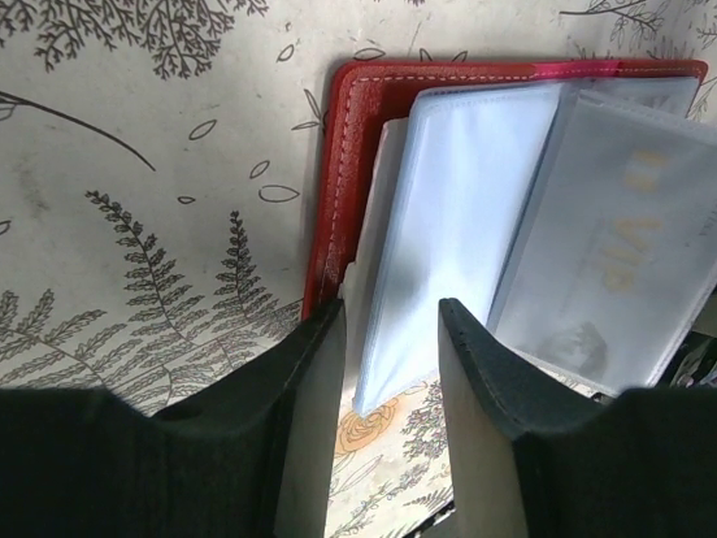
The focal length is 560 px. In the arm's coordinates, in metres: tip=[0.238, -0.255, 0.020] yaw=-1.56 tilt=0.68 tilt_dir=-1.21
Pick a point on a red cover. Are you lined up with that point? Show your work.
Red cover: pixel (376, 86)
Going straight down, the gripper lands at: (392, 302)
Error right in the picture ≈ 0.002 m
Error up in the picture ≈ 0.057 m
Picture right, in the arm's axes = (cos(yaw), sin(yaw)) = (cos(-1.56), sin(-1.56)) = (0.011, -1.000)
Picture up, in the arm's axes = (-sin(yaw), cos(yaw)) = (1.000, 0.011)
Move = error right * picture right + error up * picture up = 0.002 * (0.011, -1.000) + 0.057 * (1.000, 0.011) = (0.057, -0.001) m
Target = tip + move = (0.238, -0.255) + (0.057, -0.001) = (0.295, -0.256) m
Distance to move = sqrt(0.057^2 + (-0.001)^2) = 0.057 m
Lined up (within 0.02 m)? 0.057 >= 0.02, so no
